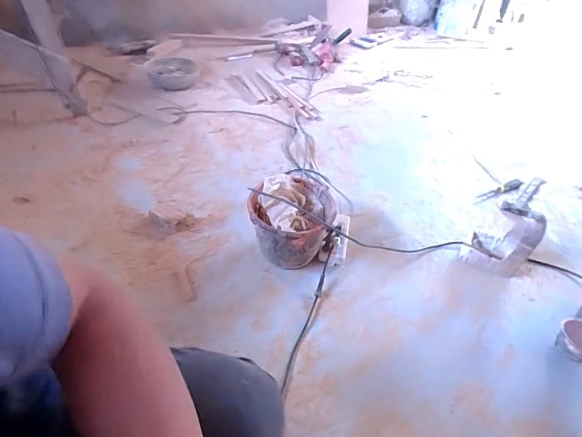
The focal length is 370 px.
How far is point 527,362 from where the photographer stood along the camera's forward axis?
0.893 metres

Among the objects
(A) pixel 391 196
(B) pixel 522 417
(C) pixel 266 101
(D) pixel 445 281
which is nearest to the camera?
(B) pixel 522 417

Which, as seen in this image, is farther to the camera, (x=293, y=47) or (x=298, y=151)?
(x=293, y=47)

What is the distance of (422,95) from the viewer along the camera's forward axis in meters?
2.048

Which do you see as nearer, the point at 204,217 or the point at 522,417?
the point at 522,417

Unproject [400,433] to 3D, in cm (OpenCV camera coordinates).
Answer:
(22.4, 43.8, 75.3)

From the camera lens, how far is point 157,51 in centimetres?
238.9

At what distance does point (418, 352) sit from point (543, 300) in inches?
16.51

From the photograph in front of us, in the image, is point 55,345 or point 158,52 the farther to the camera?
point 158,52

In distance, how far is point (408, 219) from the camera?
1249mm

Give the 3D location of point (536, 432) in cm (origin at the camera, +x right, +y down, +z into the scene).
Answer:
(51.3, 44.6, 77.2)

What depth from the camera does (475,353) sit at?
2.952 feet

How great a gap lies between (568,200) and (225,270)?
1304 mm

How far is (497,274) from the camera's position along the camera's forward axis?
3.505ft

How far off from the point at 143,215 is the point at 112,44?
1.850 m

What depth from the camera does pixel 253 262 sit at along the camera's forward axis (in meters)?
1.051

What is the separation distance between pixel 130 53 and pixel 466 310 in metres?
2.386

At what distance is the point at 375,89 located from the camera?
6.915 feet

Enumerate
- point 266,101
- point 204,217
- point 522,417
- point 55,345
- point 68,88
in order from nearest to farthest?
1. point 55,345
2. point 522,417
3. point 204,217
4. point 68,88
5. point 266,101

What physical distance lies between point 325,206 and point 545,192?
975 mm

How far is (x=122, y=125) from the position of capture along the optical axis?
1.648 metres

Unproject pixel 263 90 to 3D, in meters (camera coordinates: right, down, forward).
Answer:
(-0.156, -0.733, 2.119)

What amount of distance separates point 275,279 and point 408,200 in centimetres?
58.7
